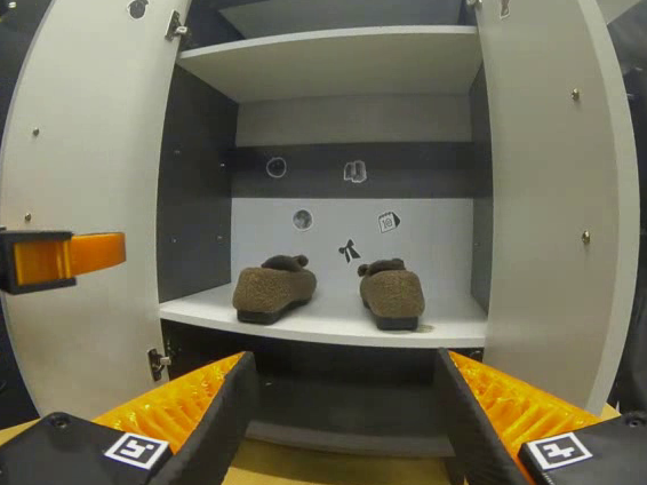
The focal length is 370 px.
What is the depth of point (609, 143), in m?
0.151
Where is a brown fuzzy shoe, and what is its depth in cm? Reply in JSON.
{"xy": [389, 284], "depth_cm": 44.7}
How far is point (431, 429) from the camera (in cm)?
42.7
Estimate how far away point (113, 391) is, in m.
0.333
